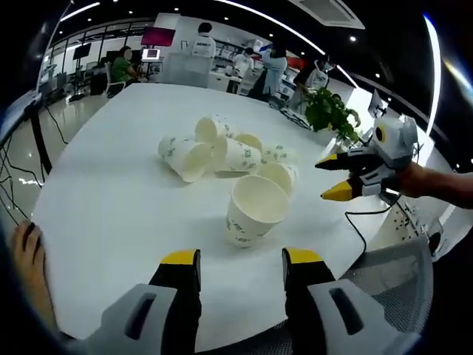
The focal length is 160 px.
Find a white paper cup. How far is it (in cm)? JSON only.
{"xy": [283, 174], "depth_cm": 27.4}
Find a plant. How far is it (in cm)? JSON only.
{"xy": [326, 111], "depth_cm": 65.0}
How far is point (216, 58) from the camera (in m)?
3.61
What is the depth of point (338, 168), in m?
0.26
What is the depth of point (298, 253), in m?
0.09
